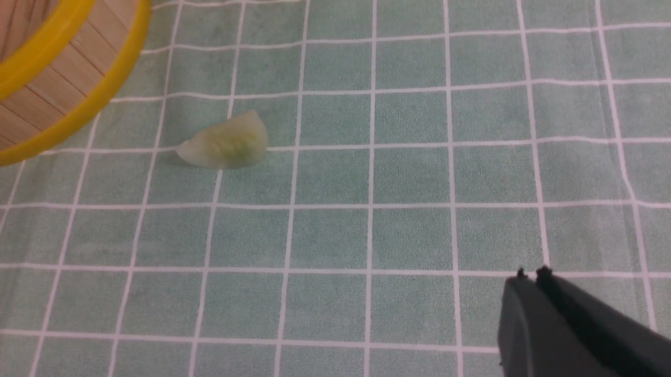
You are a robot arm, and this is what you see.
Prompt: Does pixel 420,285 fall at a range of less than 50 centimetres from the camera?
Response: Yes.

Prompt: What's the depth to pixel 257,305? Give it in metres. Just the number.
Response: 0.276

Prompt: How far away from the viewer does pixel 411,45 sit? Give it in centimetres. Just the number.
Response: 32.3

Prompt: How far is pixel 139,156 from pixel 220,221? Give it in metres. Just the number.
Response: 0.080

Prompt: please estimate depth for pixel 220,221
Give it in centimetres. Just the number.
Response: 29.7

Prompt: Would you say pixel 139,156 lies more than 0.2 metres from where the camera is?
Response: Yes.

